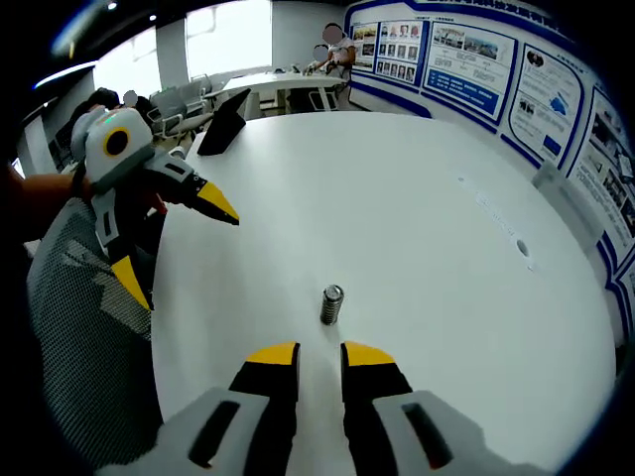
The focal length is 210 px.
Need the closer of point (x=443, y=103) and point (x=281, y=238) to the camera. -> point (x=281, y=238)
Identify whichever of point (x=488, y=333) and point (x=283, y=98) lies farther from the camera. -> point (x=283, y=98)
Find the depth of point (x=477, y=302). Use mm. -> 201 mm
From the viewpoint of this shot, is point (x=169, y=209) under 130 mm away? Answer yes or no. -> no
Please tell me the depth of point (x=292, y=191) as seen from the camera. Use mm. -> 311 mm
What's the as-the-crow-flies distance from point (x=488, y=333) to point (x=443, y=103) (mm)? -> 2616 mm
